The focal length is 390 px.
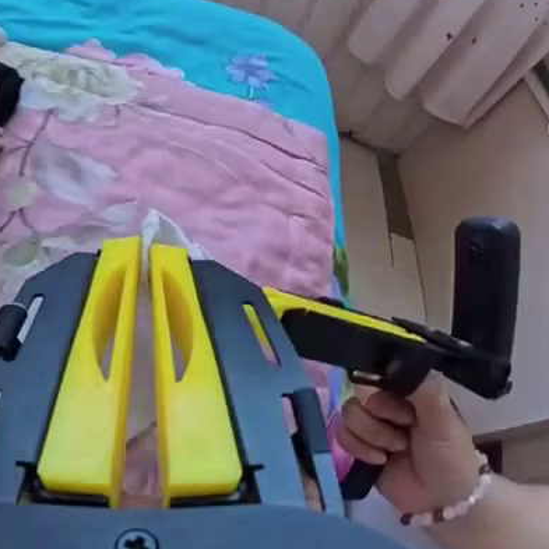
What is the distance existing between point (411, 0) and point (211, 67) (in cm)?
89.2

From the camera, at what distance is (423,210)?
160.1cm

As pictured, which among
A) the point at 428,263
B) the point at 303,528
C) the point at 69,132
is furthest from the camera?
the point at 428,263

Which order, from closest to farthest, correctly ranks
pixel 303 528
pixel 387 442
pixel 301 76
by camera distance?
pixel 303 528
pixel 387 442
pixel 301 76

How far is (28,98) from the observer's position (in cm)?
36.6

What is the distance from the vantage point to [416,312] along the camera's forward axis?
4.805 feet

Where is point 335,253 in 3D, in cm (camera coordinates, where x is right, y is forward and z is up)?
(7.3, 47.3, 2.4)

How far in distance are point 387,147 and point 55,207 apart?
1667mm

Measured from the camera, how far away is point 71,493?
0.185ft

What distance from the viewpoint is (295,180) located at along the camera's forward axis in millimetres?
474

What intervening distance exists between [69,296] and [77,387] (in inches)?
1.06

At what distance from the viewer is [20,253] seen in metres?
0.300

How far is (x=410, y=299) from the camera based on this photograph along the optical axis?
4.851 ft

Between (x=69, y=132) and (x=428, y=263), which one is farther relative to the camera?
(x=428, y=263)

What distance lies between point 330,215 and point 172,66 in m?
0.302

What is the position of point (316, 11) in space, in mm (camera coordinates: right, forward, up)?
(192, 1166, 862)

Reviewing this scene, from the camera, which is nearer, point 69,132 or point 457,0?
point 69,132

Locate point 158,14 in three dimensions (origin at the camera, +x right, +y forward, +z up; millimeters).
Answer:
(-160, 519, 411)

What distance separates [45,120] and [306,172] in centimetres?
32.1

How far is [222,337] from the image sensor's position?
90 millimetres

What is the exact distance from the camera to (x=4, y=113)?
0.327m

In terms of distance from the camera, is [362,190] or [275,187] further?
[362,190]

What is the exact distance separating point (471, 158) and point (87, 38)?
1372mm
